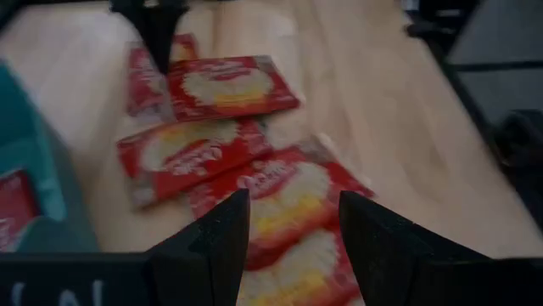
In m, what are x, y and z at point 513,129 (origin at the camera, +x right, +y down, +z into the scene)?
(0.247, -0.027, 0.279)

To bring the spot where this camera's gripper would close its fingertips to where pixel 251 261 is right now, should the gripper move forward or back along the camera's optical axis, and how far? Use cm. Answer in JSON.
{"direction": "forward", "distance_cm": 12.3}

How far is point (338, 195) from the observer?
25.6 centimetres

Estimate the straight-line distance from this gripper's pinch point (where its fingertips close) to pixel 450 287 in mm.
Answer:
64

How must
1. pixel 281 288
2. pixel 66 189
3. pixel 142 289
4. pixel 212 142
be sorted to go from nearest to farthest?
pixel 142 289 → pixel 281 288 → pixel 66 189 → pixel 212 142

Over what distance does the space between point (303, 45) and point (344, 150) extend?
210mm

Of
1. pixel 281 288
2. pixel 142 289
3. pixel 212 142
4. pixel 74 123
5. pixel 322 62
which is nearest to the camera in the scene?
pixel 142 289

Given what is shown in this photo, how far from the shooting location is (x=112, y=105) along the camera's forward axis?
370 millimetres

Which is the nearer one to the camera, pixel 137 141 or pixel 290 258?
pixel 290 258

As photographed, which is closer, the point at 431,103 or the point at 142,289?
the point at 142,289

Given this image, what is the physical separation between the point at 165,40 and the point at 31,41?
344 millimetres

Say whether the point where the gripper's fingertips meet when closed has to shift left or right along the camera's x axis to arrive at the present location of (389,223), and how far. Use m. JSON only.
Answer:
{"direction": "right", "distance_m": 0.021}

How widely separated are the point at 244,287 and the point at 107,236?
15.0 centimetres

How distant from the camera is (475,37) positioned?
1.905 metres

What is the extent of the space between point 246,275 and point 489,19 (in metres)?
2.687

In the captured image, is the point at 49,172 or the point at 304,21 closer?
the point at 49,172

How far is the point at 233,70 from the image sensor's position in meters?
0.376

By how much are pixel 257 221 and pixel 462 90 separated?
1.092 ft

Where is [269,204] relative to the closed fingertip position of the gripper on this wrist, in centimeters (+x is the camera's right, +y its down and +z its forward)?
(-1.4, 2.7, 14.8)

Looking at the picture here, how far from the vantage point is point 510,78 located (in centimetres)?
165.2

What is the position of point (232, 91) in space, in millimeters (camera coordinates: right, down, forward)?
(-52, -82, 350)

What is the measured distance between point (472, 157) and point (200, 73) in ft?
1.138

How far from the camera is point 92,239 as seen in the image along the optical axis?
256 millimetres

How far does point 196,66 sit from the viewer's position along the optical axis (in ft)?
1.241

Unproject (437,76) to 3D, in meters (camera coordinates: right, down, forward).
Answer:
(0.234, -0.113, 0.388)

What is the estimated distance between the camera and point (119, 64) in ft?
1.390

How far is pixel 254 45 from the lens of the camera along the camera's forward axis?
0.440m
